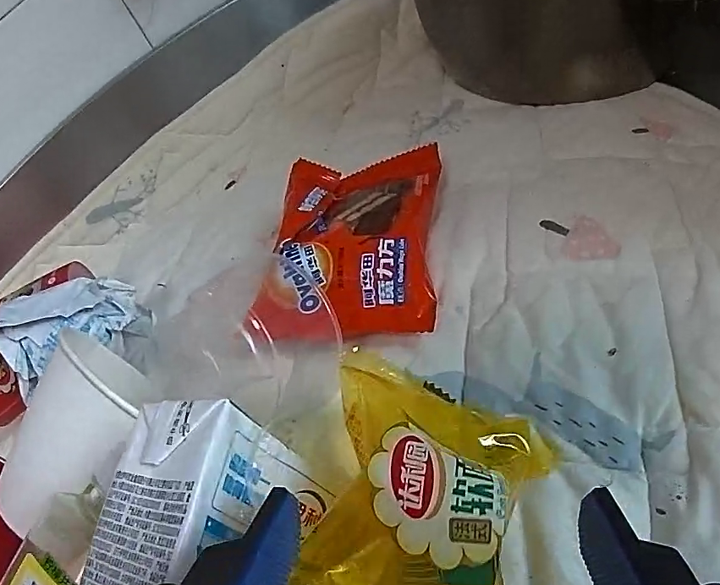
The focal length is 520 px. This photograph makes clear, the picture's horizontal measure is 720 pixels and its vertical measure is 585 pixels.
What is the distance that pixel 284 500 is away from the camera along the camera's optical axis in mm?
105

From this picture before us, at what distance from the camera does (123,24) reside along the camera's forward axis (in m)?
0.34

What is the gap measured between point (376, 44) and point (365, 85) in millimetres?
48

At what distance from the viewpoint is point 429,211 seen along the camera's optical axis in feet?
0.77

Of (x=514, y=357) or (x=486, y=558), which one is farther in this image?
(x=514, y=357)

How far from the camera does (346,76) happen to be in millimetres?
404

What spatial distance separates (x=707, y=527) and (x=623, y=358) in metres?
0.06

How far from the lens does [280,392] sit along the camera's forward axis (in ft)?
0.70

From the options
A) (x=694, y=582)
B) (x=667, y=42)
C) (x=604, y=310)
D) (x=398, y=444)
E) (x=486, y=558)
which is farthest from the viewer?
(x=667, y=42)

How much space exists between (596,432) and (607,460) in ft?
0.03

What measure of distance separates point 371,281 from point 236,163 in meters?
0.23

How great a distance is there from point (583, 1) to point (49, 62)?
1.210 ft

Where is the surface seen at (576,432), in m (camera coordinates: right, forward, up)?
(0.067, 0.148, -0.043)

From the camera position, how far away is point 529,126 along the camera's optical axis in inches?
10.75

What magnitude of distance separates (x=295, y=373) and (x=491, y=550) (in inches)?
5.48

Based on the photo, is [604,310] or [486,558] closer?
[486,558]

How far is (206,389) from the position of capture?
23.8 centimetres

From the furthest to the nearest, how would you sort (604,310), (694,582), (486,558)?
1. (604,310)
2. (486,558)
3. (694,582)

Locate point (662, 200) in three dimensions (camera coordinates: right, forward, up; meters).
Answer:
(0.129, 0.197, 0.044)

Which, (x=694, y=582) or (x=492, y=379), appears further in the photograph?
(x=492, y=379)

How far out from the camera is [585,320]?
0.17 meters

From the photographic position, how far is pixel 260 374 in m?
0.23

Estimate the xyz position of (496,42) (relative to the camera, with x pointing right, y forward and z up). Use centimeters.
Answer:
(7.3, 27.0, 14.7)
